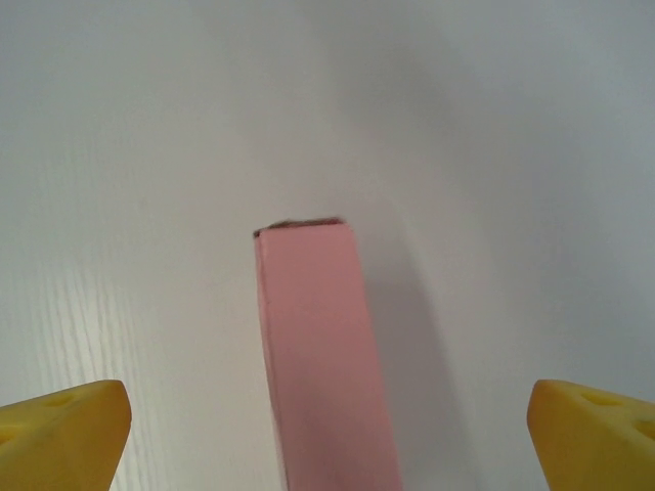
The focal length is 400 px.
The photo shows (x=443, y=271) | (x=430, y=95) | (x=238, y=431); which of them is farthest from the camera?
(x=430, y=95)

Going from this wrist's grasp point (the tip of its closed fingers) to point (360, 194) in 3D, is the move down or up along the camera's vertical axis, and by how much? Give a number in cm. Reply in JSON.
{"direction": "up", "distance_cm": 7.3}

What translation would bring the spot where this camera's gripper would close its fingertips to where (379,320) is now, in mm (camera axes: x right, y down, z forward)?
(32, 14, 170)

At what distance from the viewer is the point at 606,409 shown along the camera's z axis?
75mm

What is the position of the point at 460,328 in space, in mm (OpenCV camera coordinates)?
(87, 56, 265)

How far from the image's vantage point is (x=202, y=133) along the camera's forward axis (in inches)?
12.12

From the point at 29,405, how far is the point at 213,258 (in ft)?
0.644

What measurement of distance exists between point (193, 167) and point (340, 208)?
4.44 inches

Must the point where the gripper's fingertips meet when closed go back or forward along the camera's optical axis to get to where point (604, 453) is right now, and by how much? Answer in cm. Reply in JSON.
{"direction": "back", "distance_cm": 2.3}

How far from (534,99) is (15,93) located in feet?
1.395

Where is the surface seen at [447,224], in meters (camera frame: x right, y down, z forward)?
(0.087, -0.015, 0.293)

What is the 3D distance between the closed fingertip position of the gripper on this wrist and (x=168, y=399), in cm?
18.2

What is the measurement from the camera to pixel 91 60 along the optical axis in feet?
1.074

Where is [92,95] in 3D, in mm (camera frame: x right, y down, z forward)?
(-188, -118, 314)

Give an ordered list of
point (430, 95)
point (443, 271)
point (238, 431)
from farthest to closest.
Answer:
point (430, 95) → point (443, 271) → point (238, 431)

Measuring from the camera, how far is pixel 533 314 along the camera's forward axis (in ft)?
0.893

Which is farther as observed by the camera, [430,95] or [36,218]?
[430,95]

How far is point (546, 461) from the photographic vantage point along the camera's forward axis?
88 mm

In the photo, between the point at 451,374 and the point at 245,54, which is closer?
the point at 451,374

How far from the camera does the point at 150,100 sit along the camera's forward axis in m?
0.316

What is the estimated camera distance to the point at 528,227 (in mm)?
297

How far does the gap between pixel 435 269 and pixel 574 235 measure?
0.372 feet

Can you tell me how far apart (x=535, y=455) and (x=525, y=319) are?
0.273 ft

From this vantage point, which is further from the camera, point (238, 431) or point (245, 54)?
point (245, 54)

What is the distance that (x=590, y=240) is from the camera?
29.6cm

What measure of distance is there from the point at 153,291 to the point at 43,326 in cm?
6.8

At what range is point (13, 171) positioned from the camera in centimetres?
28.5
